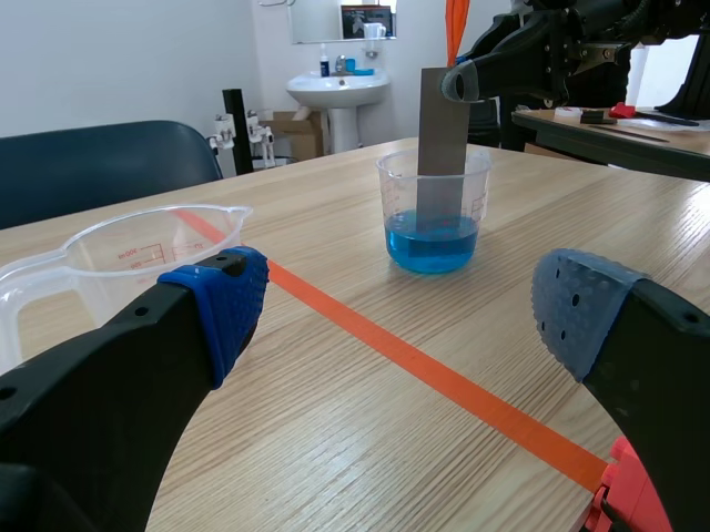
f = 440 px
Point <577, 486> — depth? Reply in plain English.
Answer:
From the viewpoint of this photo, point <577, 486> is 18.6 centimetres away.
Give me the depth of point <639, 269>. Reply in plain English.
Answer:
The image puts point <639, 269> at a depth of 36.1 centimetres.
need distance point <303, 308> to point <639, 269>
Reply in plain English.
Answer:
The distance separating point <303, 308> and point <639, 269> is roughly 27.9 centimetres.
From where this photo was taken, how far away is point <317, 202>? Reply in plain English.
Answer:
From the look of it, point <317, 202> is 54.5 centimetres from the camera.
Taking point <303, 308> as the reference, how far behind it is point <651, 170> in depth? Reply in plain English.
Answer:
With point <303, 308> set to zero depth, point <651, 170> sits at 42.2 centimetres.
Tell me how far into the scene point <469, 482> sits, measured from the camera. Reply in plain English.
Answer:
Point <469, 482> sits 19.0 centimetres from the camera.
